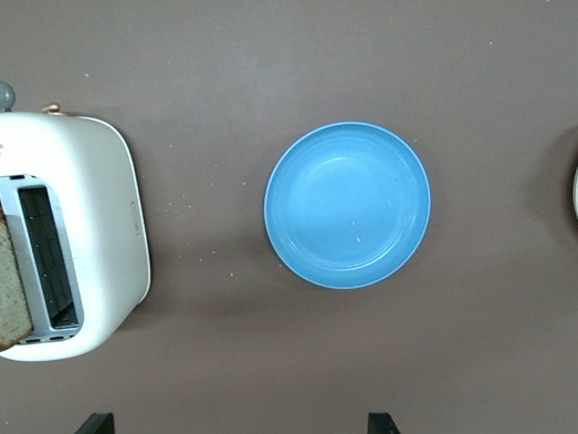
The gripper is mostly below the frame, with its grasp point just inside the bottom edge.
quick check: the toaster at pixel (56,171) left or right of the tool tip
left
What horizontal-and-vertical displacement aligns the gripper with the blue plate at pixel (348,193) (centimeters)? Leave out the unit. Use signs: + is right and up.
+10.5, +11.1
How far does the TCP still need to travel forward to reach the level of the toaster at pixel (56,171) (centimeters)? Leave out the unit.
20.1
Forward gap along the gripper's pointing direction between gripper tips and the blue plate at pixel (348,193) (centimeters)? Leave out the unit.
36.8
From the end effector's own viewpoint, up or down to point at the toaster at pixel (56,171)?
up
